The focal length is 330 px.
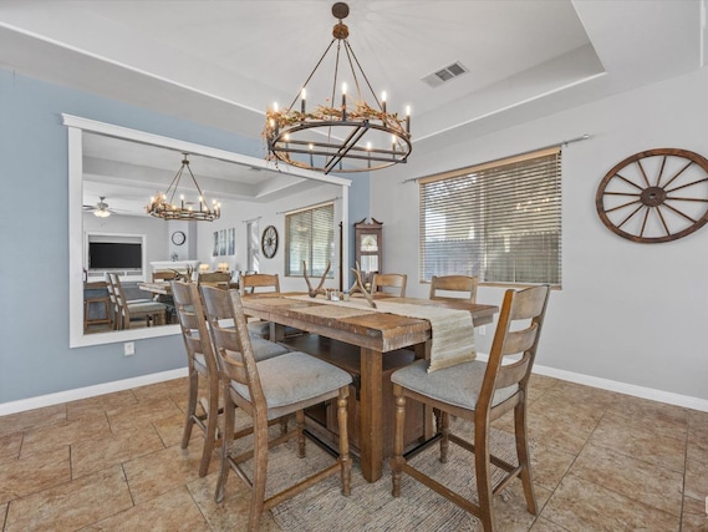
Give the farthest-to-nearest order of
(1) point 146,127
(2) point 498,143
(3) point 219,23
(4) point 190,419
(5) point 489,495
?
(2) point 498,143
(1) point 146,127
(3) point 219,23
(4) point 190,419
(5) point 489,495

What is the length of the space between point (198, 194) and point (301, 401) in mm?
2665

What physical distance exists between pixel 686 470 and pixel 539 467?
2.43 ft

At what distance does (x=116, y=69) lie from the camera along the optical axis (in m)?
2.41

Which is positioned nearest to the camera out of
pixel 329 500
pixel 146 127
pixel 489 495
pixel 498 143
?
pixel 489 495

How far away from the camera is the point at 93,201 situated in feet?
9.05

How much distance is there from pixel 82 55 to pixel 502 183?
366 centimetres

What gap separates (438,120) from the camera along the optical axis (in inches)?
141

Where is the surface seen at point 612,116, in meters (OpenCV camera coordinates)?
(2.19, -1.26, 2.82)

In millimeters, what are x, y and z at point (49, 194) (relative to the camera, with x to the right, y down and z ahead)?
(-2289, -532, 2530)

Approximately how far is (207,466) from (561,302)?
3.10 metres

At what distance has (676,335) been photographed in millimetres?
2553

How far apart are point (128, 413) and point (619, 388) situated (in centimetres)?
384

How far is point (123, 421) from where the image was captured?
227 cm

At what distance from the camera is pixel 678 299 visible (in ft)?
8.35

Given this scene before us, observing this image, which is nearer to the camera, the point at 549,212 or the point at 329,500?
the point at 329,500

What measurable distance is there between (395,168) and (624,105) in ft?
7.86

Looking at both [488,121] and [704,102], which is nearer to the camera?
[704,102]

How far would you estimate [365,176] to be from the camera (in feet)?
15.5

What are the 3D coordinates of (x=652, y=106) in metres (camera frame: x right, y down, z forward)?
(2.36, -1.26, 2.63)

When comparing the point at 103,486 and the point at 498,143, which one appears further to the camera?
the point at 498,143

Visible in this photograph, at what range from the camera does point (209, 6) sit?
2265 mm

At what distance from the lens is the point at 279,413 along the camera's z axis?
138 cm
